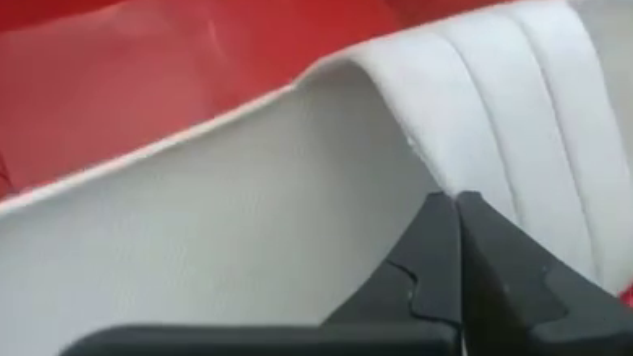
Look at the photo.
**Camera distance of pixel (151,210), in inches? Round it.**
7 inches.

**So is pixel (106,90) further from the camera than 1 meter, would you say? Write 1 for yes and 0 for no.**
0

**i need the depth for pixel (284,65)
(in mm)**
542 millimeters.

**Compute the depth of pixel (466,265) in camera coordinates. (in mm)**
81 millimeters.

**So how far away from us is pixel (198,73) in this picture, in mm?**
514 millimeters.

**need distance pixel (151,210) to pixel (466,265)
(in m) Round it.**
0.13 meters.

